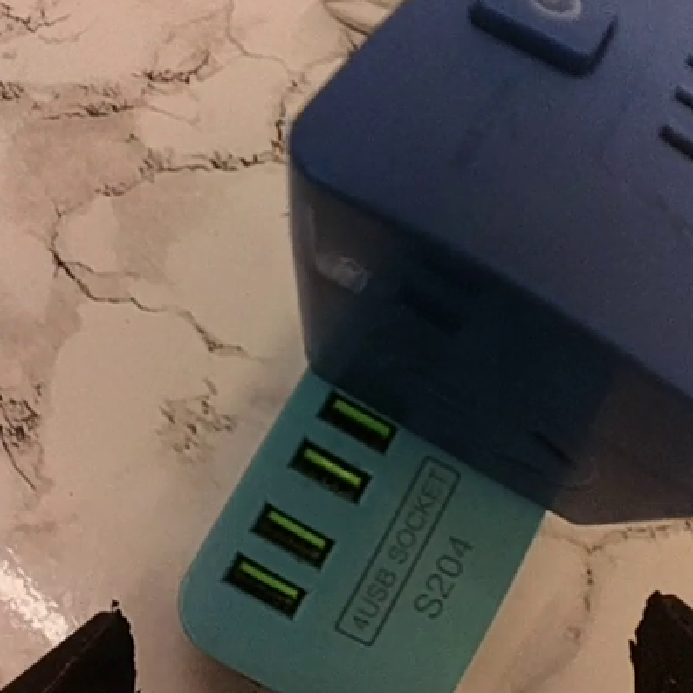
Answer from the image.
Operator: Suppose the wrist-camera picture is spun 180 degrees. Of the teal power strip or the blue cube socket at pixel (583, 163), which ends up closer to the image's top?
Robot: the teal power strip
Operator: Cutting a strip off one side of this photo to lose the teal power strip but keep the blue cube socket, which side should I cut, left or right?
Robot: left
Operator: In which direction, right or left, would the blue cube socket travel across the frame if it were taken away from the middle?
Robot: right
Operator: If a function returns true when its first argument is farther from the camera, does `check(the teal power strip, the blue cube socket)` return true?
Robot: yes
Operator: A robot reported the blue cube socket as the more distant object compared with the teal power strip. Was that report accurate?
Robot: no
